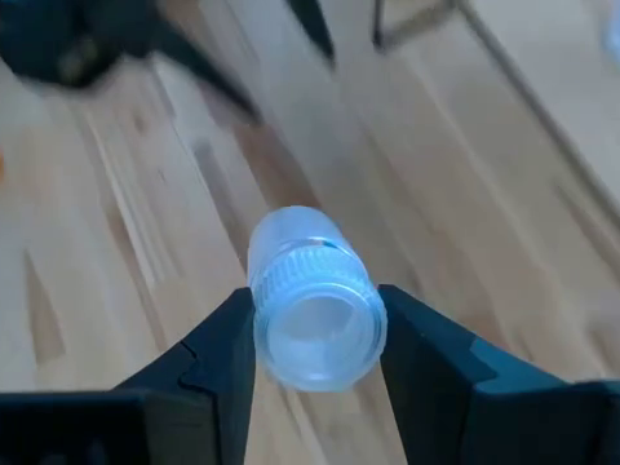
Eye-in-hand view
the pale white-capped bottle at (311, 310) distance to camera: 9.5cm
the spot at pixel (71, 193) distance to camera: 40.2cm
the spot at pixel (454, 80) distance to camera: 39.2cm
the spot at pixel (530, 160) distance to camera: 37.1cm
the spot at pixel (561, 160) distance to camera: 36.8cm
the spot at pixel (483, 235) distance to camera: 36.0cm
